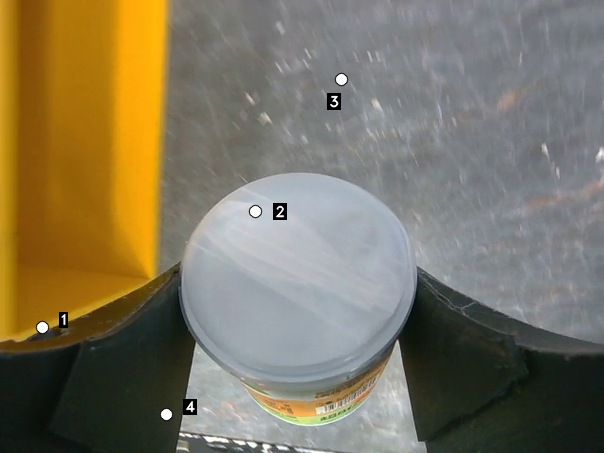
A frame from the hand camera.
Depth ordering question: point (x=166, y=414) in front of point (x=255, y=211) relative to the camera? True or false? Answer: True.
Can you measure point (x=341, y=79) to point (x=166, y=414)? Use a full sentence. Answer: The distance of point (x=341, y=79) from point (x=166, y=414) is about 33.2cm.
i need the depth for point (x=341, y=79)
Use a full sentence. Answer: Point (x=341, y=79) appears at a camera distance of 35.9cm.
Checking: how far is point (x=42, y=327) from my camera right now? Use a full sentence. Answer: The camera is separated from point (x=42, y=327) by 25.4cm.
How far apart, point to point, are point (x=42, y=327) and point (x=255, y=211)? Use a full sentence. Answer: The 3D distance between point (x=42, y=327) and point (x=255, y=211) comes to 22.1cm.
